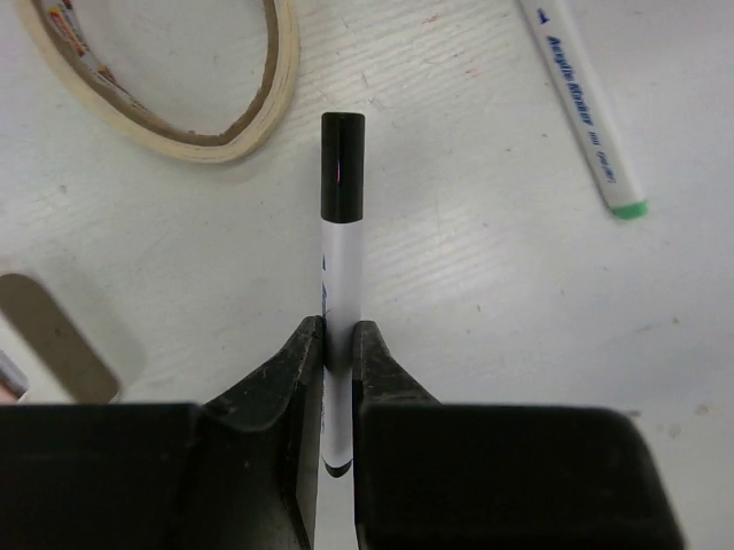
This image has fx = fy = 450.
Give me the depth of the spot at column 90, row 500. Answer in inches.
1.2
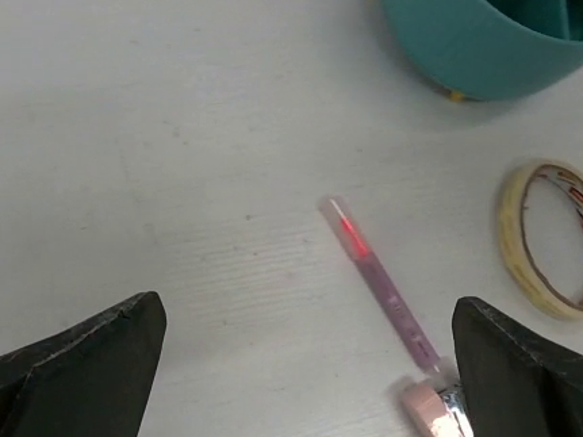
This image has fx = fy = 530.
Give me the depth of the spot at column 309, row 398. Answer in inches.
11.6
